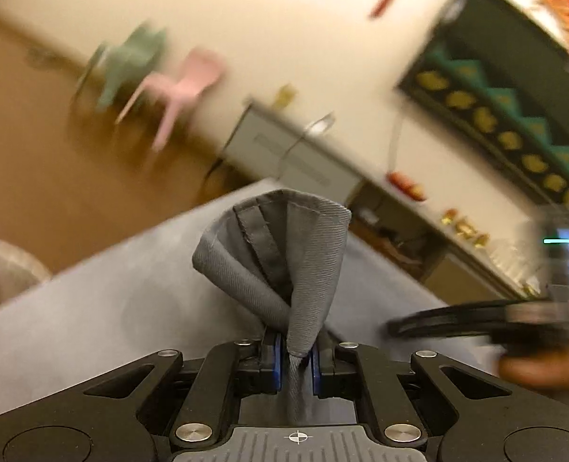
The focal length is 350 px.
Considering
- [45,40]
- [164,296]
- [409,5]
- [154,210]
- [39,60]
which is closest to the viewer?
[164,296]

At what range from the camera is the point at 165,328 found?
24.6 centimetres

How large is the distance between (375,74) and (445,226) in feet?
2.902

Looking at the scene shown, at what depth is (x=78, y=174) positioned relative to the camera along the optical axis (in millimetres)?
1151

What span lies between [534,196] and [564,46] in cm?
89.1

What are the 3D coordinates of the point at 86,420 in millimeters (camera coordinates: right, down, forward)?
(-44, 40, 60)

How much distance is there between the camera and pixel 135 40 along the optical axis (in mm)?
1926

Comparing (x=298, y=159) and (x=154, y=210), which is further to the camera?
(x=298, y=159)

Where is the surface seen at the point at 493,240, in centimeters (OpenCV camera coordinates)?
(117.5, 4.2, 174.3)

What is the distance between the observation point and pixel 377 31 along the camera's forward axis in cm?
165.2

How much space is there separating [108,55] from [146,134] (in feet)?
1.935

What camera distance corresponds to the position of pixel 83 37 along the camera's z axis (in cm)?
206.6

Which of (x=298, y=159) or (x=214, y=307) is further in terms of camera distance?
(x=298, y=159)

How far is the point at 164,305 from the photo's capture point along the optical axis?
0.871 feet

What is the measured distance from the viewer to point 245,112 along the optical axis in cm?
162.0

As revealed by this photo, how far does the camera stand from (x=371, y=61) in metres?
1.708

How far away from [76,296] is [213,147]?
6.418 feet
